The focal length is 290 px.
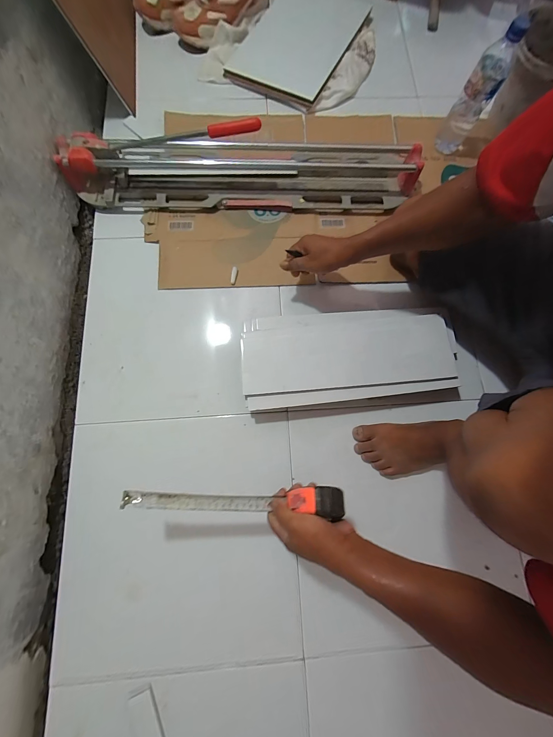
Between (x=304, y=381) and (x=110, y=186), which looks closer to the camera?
(x=304, y=381)

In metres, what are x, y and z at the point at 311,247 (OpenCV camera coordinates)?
(0.063, -0.213, 0.504)

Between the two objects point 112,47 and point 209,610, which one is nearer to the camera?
point 209,610

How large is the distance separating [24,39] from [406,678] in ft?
4.842

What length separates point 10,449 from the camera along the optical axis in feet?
1.557

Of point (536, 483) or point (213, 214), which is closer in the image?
point (536, 483)

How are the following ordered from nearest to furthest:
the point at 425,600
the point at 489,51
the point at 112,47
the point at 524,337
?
1. the point at 425,600
2. the point at 524,337
3. the point at 489,51
4. the point at 112,47

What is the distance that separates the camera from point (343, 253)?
48.0 centimetres

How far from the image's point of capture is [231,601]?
1.783 ft

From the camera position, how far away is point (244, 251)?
24.95 inches

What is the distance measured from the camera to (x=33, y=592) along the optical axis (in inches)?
19.79

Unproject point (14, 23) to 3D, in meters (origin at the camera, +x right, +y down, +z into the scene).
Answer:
(-0.470, -0.622, 0.531)

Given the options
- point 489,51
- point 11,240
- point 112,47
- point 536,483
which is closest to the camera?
point 536,483

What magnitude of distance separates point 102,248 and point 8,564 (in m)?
0.599

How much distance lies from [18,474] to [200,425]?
0.292 m

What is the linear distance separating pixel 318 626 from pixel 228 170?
91.7 centimetres

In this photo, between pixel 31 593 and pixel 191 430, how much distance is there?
1.183 ft

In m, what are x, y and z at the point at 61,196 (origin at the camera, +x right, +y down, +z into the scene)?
(-0.453, -0.364, 0.626)

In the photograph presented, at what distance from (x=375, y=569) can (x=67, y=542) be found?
0.531m

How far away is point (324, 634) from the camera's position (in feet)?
1.640

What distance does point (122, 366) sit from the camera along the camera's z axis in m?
0.585

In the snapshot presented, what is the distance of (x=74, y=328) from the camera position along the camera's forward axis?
0.633 metres

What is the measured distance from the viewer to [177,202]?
657 mm
